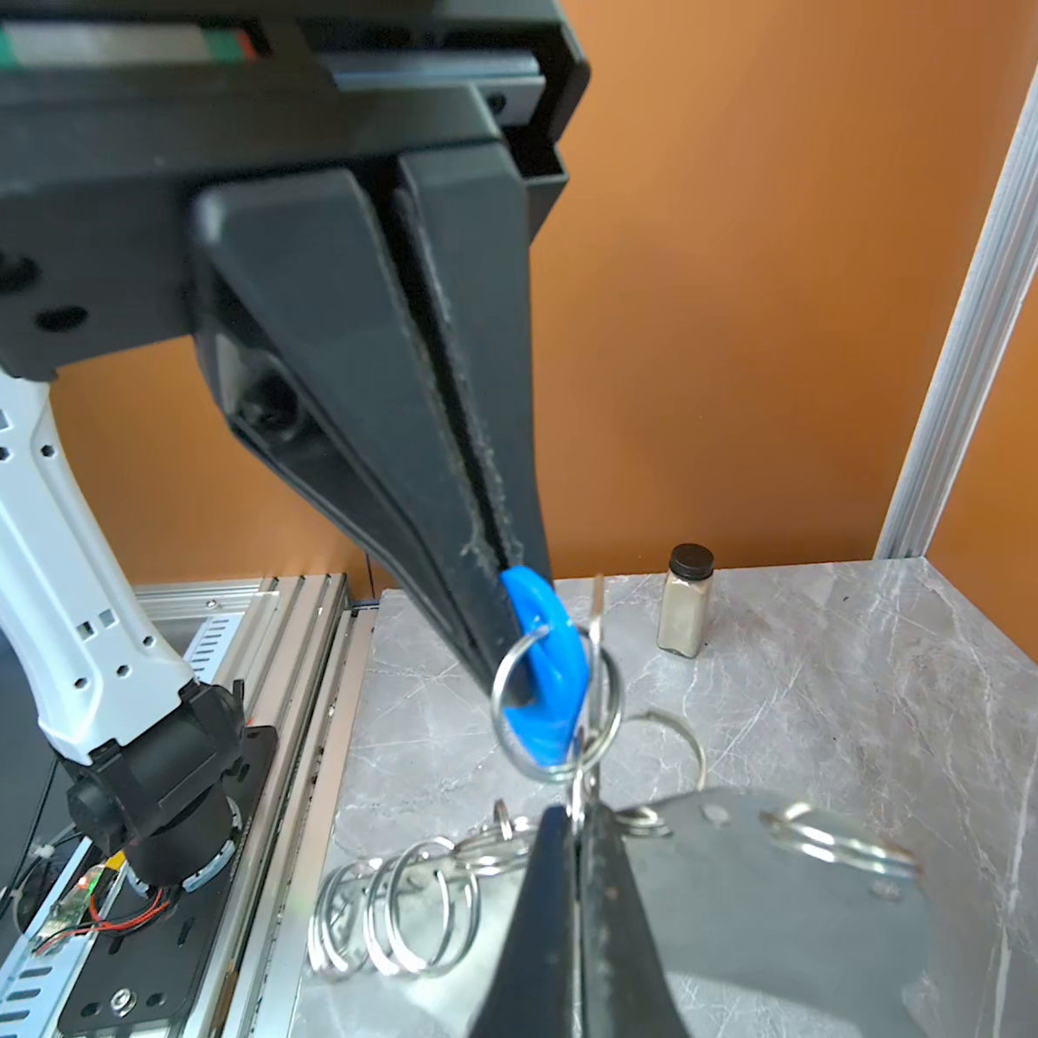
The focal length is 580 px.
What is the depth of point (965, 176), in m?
0.59
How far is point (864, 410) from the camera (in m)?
0.70
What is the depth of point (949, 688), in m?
0.59
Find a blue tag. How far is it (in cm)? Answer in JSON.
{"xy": [541, 722], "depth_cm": 9.8}
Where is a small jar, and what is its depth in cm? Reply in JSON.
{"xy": [686, 592], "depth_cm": 57.5}
